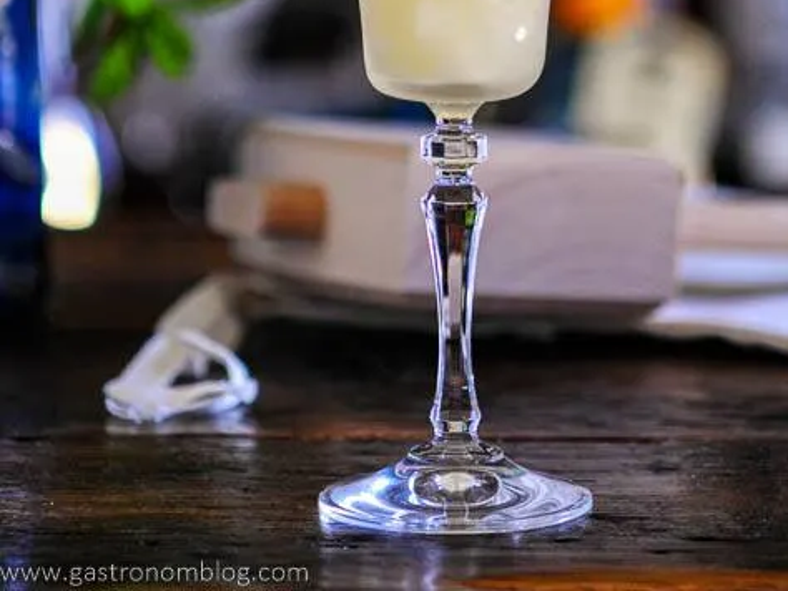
**Question:** What's the physical length of the glass stem, in centimetres? Round it.
**Answer:** 7

**Question:** The glass foot base length, in centimetres? Round it.
**Answer:** 6

**Question:** What depth does the camera see the glass foot base at, in centimetres? Round it.
**Answer:** 75

